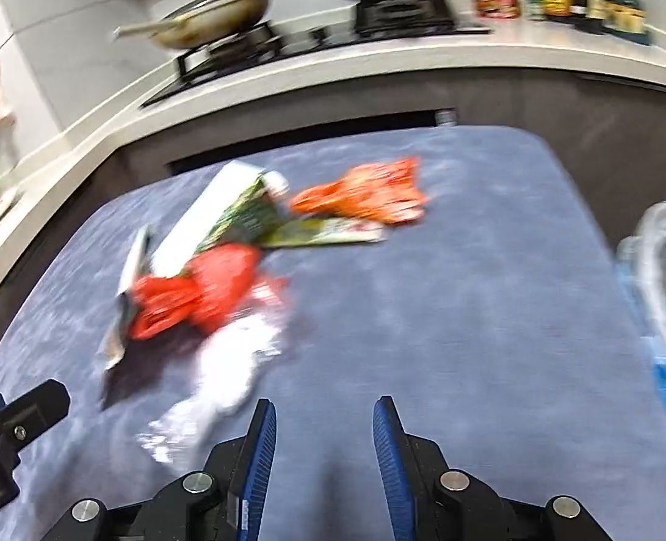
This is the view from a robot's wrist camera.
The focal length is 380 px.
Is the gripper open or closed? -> The gripper is open, with a gap between its two fingers.
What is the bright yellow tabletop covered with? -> It's blue-grey, not yellow, and has wrappers and bags on it.
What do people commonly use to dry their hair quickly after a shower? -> A hair dryer
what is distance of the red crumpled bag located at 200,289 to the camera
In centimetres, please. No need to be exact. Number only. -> 24
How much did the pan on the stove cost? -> The photo can't tell us that.
